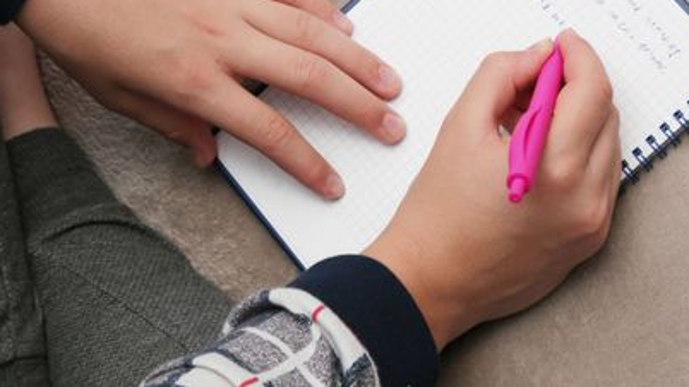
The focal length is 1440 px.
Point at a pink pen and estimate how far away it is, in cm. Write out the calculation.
Position in the image: (533, 129)
Edge pixels: (511, 201), (559, 47)
Size in the image = sqrt((559 - 511)^2 + (201 - 47)^2) = 161 px
Actual size ≈ 7.0 cm
Depth = focal length * actual size / size in the image = 1440 * 7.0 / 161 = 62.6 cm
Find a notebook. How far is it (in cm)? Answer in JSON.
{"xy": [480, 12], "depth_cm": 70.9}
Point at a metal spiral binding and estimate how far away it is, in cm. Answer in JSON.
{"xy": [679, 129], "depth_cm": 68.4}
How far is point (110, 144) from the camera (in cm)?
74.1
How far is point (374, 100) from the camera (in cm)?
69.3
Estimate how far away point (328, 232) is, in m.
0.705
